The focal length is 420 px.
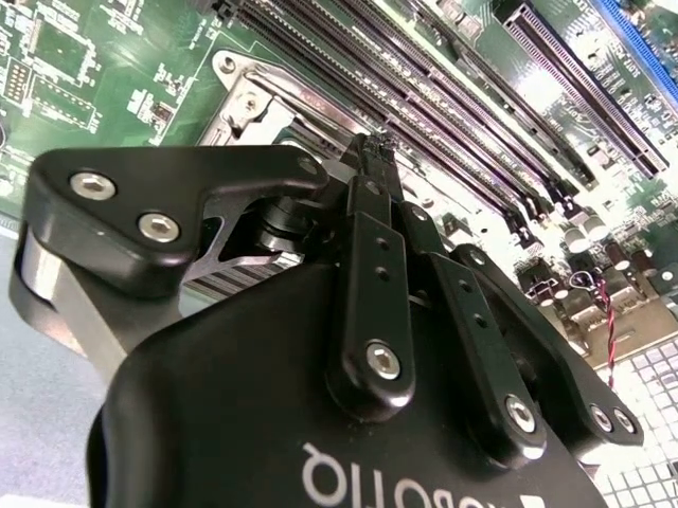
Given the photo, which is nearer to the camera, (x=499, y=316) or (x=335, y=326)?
(x=335, y=326)

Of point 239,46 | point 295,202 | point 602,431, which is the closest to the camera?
point 602,431

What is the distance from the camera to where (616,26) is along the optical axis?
12.8 centimetres

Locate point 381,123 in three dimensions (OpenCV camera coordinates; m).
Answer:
(0.016, -0.047, 0.152)

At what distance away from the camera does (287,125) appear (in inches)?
5.85

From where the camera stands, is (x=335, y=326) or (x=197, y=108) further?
(x=197, y=108)

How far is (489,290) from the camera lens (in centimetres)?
11.9

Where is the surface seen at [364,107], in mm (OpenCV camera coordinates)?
(10, -51, 148)

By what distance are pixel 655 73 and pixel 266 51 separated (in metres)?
0.124

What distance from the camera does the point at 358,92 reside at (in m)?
0.143

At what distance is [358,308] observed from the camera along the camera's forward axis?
0.077 meters

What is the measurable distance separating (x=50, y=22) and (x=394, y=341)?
146 mm

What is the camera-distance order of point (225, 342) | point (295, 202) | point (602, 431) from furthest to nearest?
point (295, 202)
point (602, 431)
point (225, 342)

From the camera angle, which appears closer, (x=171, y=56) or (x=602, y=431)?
(x=602, y=431)

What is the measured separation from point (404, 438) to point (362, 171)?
0.095 meters

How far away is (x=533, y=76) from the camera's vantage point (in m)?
0.142

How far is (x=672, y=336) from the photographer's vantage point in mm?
186

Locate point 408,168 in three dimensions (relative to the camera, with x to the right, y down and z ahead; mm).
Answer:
(28, -33, 167)

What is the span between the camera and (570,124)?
6.08 inches

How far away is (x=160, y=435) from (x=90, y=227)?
0.123ft

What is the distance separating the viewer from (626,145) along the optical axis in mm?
149

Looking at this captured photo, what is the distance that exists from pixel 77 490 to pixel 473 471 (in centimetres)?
14.9

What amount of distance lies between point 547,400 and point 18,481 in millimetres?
169
